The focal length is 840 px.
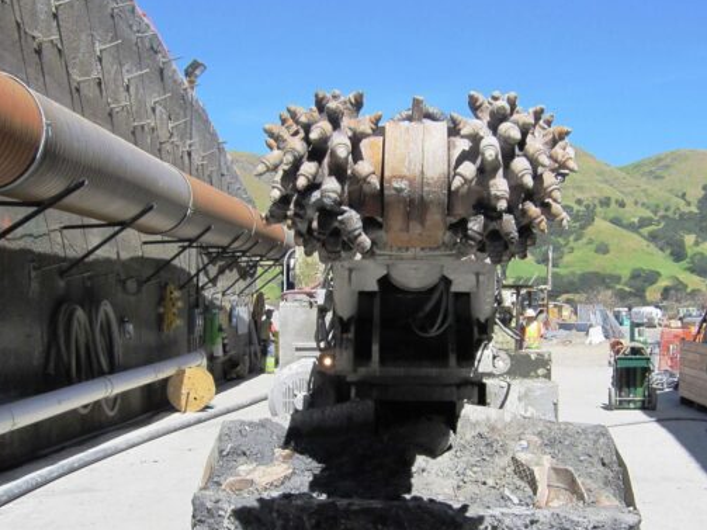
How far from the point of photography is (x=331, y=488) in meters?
5.69

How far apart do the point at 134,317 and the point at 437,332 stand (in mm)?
10175

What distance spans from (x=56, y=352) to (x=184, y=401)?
4.69m

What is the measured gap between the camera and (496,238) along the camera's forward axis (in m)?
4.06

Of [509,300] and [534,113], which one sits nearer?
[534,113]

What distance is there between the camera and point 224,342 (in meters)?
22.0

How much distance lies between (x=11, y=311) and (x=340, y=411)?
5.58 m

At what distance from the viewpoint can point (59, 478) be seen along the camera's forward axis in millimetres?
10020

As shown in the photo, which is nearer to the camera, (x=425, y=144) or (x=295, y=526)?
(x=425, y=144)

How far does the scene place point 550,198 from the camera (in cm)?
401

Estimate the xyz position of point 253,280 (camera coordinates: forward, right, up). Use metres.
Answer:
(25.15, -2.97, -0.47)

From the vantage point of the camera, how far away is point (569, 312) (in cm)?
5873

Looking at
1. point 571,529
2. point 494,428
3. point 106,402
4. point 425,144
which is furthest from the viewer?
point 106,402

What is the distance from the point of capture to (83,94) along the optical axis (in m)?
13.4

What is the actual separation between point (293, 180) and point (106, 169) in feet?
21.2

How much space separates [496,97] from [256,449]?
342 centimetres

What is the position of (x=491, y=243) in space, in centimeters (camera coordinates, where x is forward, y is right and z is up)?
(408, 68, 10)

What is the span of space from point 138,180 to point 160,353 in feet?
21.3

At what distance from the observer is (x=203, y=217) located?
14.5 metres

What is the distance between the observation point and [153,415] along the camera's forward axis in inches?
617

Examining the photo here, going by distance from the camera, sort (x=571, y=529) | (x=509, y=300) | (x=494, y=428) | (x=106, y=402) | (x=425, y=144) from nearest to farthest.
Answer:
(x=425, y=144) → (x=571, y=529) → (x=494, y=428) → (x=509, y=300) → (x=106, y=402)

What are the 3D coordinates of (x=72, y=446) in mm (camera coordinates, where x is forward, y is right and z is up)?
(11961, -3988, -2582)

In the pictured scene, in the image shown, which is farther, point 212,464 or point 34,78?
point 34,78
